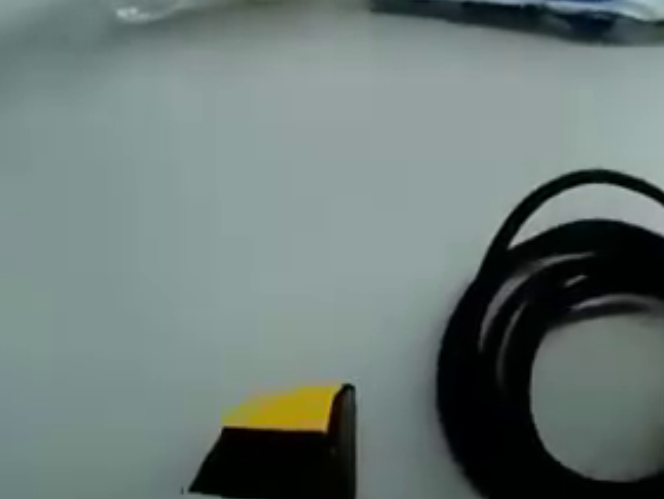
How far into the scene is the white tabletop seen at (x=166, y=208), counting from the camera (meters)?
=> About 0.169 m
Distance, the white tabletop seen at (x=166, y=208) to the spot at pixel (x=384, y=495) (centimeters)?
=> About 11.4 cm
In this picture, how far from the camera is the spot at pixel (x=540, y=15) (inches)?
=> About 8.3 in
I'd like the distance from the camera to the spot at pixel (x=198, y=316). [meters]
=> About 0.152 m
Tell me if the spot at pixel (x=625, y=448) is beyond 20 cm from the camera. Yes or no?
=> No
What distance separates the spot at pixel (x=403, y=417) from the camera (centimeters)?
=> About 13.6 cm
